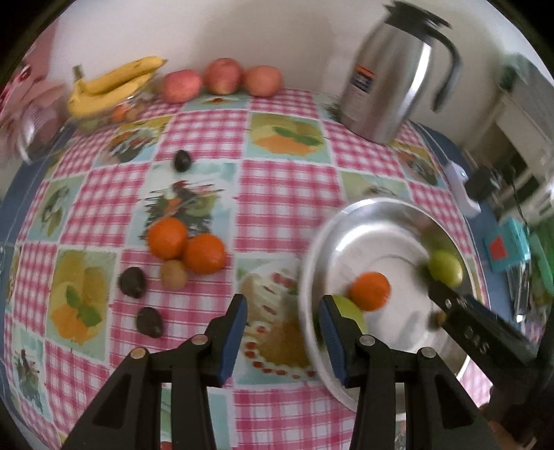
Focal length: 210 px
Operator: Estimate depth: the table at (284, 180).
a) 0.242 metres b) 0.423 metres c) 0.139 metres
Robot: a
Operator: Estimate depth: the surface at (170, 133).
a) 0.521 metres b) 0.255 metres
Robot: b
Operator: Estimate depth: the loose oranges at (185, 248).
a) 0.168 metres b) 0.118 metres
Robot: a
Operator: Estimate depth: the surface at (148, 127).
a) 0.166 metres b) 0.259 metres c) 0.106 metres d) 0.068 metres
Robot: b
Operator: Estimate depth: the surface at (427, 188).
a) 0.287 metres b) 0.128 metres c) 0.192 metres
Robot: a
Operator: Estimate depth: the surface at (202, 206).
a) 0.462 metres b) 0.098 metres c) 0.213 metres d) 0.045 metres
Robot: c
